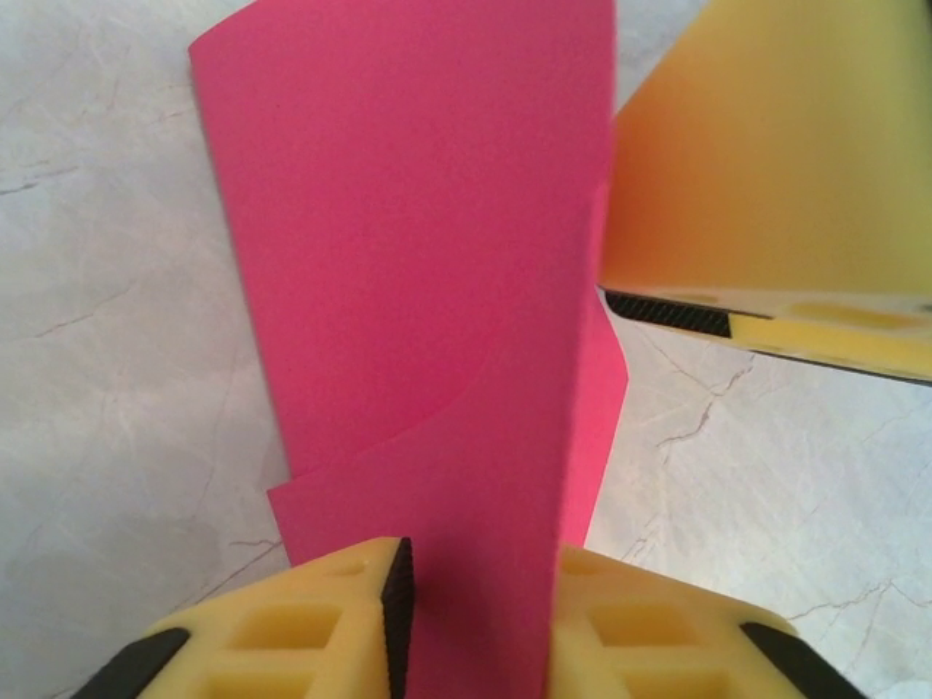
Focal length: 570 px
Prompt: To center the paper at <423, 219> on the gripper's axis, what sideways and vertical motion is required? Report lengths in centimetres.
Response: Move 0.8 cm left and 4.5 cm up.

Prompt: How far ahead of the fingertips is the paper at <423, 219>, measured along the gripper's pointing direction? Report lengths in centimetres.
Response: Roughly 4.8 cm ahead of the tips.

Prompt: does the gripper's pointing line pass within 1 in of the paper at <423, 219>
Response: Nope.

